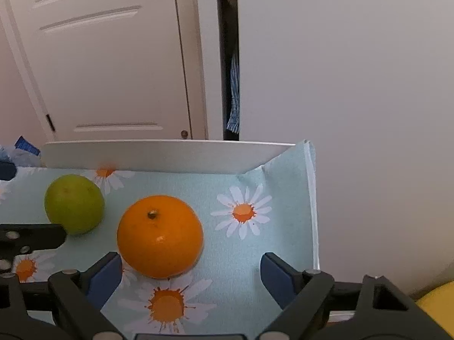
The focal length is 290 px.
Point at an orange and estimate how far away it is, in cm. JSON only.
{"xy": [159, 236], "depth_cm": 17.7}
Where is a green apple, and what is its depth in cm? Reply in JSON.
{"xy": [74, 204], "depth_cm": 21.0}
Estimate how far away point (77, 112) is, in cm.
129.7
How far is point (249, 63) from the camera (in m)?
0.254
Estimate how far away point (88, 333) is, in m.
0.058
